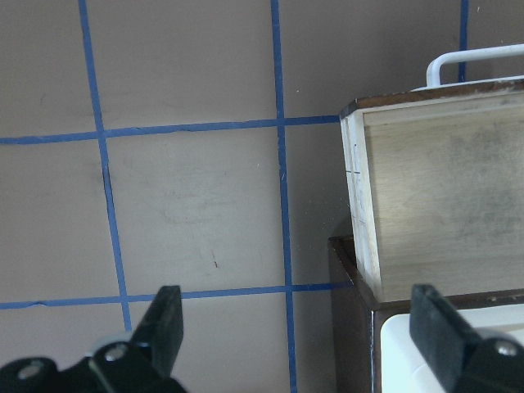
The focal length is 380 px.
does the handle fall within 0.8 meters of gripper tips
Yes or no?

yes

